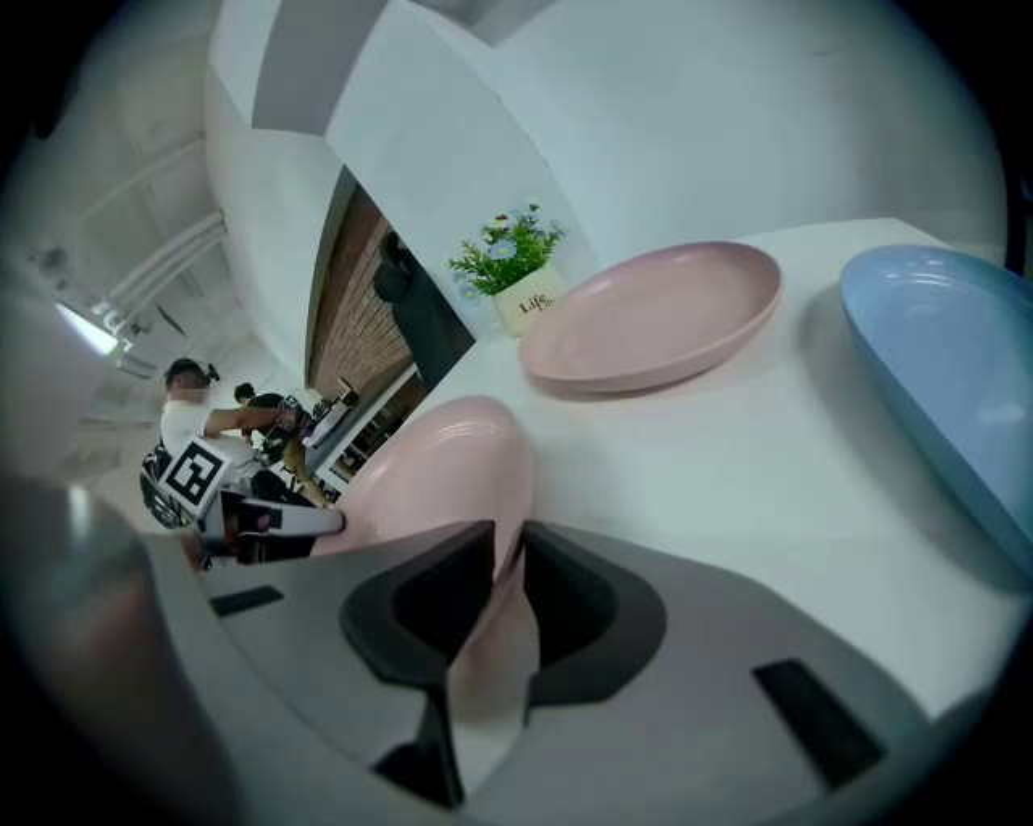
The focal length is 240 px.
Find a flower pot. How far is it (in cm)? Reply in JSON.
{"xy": [536, 291], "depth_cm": 33.7}
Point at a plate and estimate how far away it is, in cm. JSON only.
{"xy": [662, 317], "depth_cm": 21.3}
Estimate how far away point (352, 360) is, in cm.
189.7
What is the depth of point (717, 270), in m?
0.189
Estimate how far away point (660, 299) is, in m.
0.231
